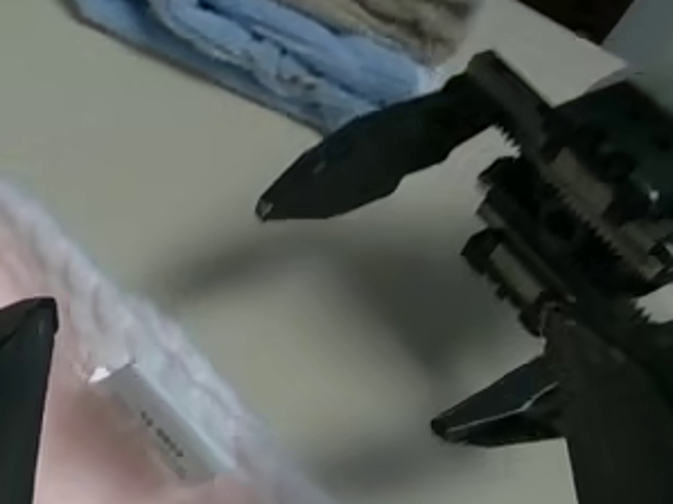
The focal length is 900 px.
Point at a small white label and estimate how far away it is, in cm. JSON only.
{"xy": [186, 450], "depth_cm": 16.1}
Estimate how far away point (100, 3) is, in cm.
39.4
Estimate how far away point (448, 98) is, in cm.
25.0
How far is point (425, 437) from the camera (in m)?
0.281
